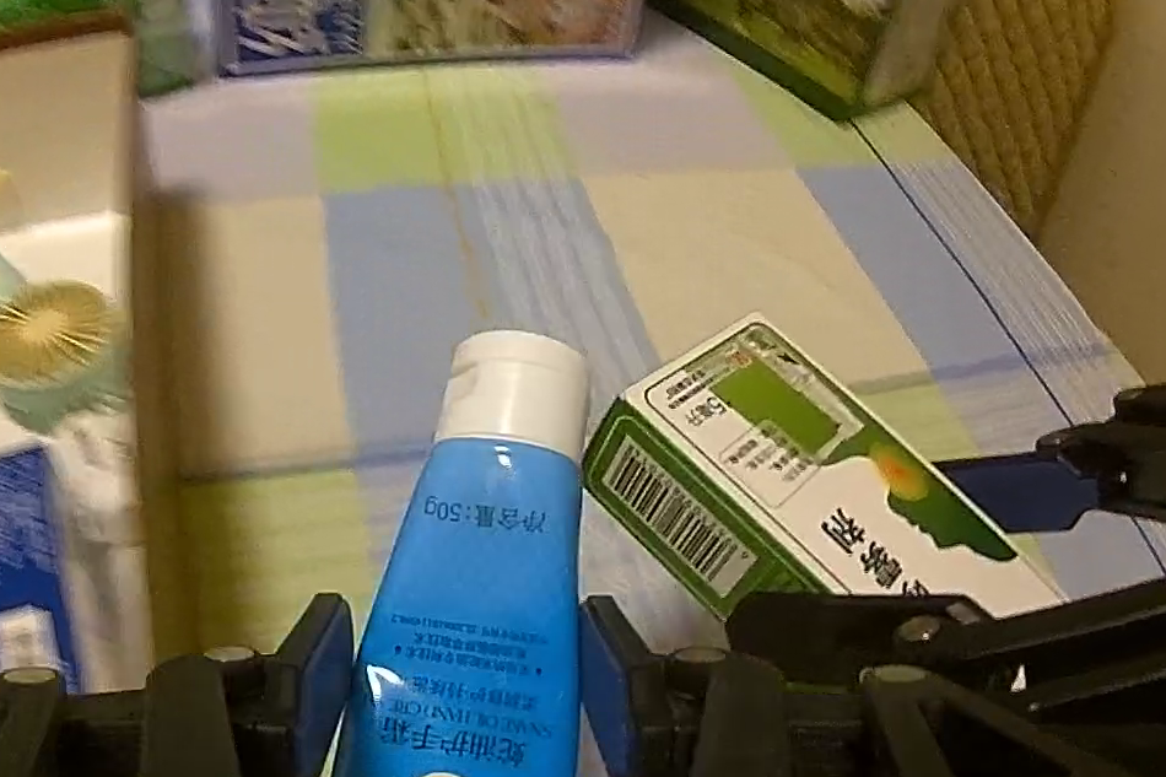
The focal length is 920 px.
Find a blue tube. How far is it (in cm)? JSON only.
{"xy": [459, 745], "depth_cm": 13.3}
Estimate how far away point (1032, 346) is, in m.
0.457
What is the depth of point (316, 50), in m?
0.550
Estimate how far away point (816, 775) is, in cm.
8.7
